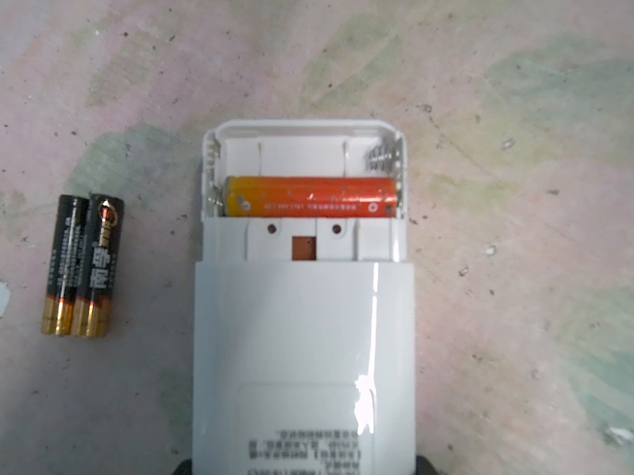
**Question:** If the arm must stay on the far side of the orange battery at (266, 197) from the black-and-gold battery at (102, 234), which side of the orange battery at (266, 197) should it be on, right or left?
[A] right
[B] left
**Answer:** [A] right

**Question:** To make space for a caption beside the black-and-gold battery at (102, 234), away from the orange battery at (266, 197), should the image be padded on the right or left edge?
[A] right
[B] left
**Answer:** [B] left

